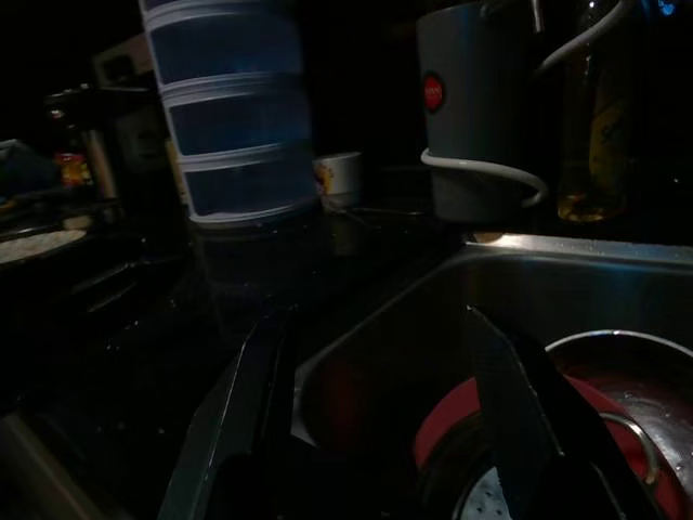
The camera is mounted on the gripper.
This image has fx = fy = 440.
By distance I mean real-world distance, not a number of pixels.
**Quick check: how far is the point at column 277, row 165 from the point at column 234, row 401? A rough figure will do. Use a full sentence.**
As the crow flies, the point at column 277, row 165 to the point at column 234, row 401 is 62 cm.

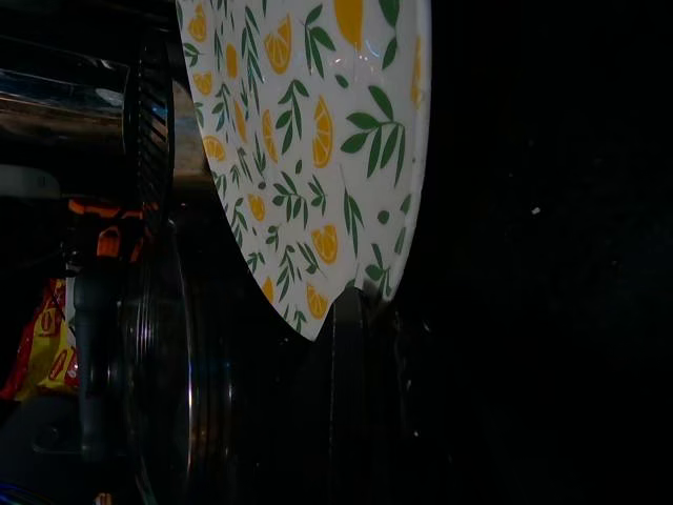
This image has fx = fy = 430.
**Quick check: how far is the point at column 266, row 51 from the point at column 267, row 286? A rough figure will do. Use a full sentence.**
As the crow flies, the point at column 266, row 51 to the point at column 267, row 286 is 9 cm.

